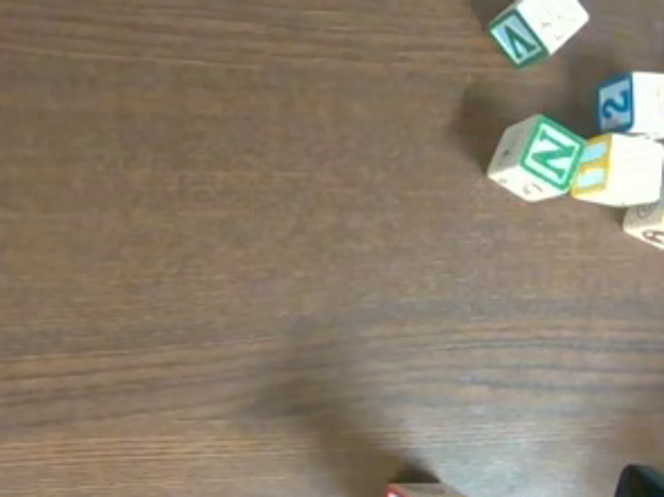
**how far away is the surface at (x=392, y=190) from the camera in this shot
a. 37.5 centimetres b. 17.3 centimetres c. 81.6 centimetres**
a

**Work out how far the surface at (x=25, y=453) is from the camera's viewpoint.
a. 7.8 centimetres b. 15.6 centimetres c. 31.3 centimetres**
c

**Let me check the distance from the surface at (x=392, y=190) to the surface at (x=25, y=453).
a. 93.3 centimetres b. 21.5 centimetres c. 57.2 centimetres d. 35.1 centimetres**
b

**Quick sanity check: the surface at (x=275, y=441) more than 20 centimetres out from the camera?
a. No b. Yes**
b

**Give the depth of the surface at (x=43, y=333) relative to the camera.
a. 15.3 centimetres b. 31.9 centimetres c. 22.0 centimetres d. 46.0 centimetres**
b

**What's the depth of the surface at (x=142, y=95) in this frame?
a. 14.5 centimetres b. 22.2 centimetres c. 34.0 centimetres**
c

